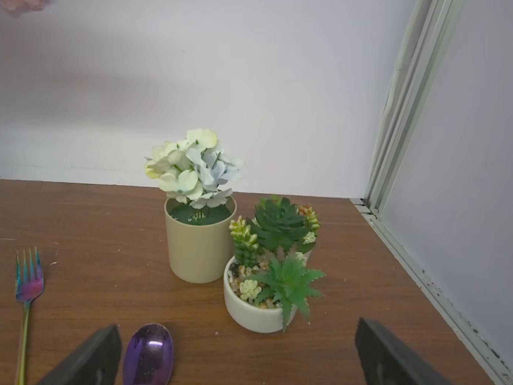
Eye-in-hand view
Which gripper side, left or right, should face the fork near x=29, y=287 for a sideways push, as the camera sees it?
left
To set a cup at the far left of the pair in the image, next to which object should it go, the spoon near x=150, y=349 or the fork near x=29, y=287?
the fork
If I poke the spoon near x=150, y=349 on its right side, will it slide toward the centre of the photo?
no
